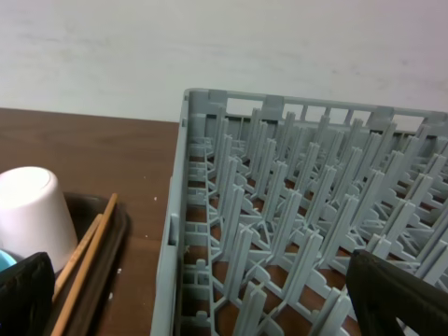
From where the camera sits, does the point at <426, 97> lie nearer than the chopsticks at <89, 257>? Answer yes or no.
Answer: No
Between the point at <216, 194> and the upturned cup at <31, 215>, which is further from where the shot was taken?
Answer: The point at <216, 194> is deeper.
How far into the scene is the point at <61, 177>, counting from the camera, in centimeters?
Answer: It's about 39.4 cm away.
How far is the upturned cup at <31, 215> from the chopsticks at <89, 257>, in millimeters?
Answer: Around 69 mm, point to point.
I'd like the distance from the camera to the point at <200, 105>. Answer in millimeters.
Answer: Somewhere near 487 mm.
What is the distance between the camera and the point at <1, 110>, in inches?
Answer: Maybe 21.5 in.
